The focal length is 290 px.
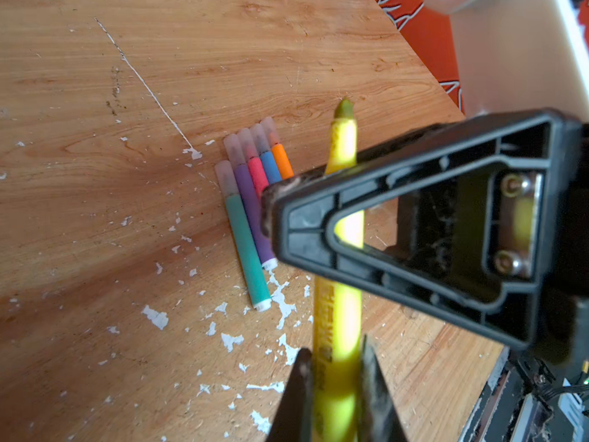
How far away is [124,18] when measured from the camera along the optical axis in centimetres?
32.5

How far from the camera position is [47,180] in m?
0.237

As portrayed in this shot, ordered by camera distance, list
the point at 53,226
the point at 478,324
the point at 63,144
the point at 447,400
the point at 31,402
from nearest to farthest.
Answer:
1. the point at 478,324
2. the point at 31,402
3. the point at 53,226
4. the point at 63,144
5. the point at 447,400

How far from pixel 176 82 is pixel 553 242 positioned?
13.57 inches

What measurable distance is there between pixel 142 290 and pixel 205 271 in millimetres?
43

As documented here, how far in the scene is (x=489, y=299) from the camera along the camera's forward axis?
79 mm

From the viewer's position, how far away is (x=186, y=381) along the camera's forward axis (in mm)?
216

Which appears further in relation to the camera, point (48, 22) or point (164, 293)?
point (48, 22)

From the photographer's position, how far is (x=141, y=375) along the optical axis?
210 mm

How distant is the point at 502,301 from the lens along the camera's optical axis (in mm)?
77

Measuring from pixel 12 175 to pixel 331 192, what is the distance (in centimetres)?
26.3

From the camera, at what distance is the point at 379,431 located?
61mm

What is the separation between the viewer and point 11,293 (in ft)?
0.672

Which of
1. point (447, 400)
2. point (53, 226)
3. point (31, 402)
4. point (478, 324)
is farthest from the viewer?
point (447, 400)

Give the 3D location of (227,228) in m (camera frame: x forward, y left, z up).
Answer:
(0.270, 0.058, -0.005)

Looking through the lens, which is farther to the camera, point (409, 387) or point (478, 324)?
point (409, 387)

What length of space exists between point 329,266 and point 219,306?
18.5cm

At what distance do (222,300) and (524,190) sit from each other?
0.220 m

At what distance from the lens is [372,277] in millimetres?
79

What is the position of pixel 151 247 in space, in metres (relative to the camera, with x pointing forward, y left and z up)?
(0.243, 0.109, -0.018)

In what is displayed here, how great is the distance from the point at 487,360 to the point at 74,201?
1.393 feet

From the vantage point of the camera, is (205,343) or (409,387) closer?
(205,343)

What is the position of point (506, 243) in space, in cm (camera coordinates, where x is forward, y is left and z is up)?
(8.1, -6.5, -0.6)
